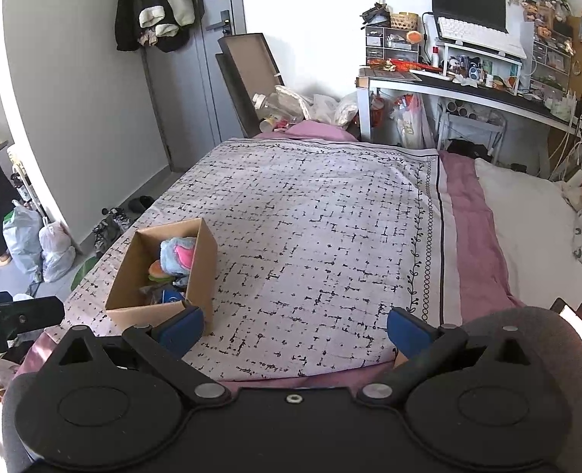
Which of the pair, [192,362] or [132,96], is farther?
[132,96]

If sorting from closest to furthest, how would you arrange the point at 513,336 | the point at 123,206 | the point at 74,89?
the point at 513,336, the point at 74,89, the point at 123,206

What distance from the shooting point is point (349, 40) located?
3.387 ft

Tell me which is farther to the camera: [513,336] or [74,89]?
[74,89]

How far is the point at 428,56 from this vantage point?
2.939 ft

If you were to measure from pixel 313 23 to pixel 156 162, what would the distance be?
133.5 centimetres

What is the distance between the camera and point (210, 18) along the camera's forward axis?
1134 mm

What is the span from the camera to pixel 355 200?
626 mm

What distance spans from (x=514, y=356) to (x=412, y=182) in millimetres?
691

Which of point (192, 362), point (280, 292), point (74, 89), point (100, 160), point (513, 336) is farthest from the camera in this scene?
point (100, 160)

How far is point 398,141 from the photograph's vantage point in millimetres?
1211

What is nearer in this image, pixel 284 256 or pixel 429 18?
pixel 284 256

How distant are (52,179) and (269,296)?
4.533ft

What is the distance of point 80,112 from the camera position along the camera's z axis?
110.8 cm

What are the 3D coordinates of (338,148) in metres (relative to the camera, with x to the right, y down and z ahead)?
(0.145, -0.272, 0.847)

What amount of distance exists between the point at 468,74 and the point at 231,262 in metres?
1.11

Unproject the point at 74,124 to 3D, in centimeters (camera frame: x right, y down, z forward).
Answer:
(-114.3, -59.4, 109.8)

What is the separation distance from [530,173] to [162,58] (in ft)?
7.00

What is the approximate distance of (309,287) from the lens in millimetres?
457

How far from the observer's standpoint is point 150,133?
5.412 ft

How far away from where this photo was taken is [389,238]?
0.53 metres

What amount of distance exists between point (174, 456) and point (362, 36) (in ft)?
4.47

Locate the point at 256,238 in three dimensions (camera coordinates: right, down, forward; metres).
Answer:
(-0.068, 0.004, 0.570)
